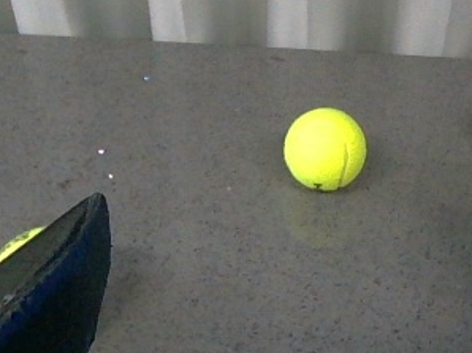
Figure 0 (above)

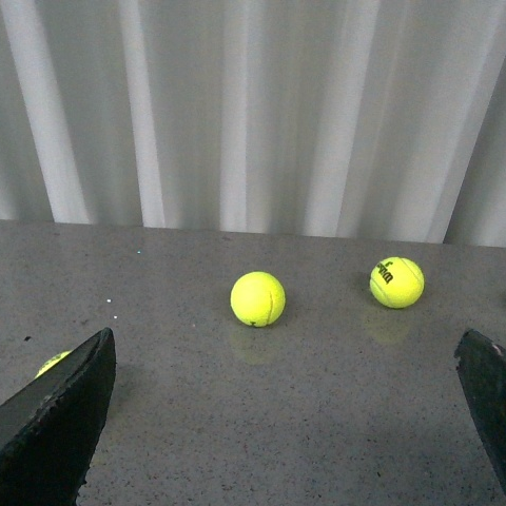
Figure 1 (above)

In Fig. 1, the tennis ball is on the right.
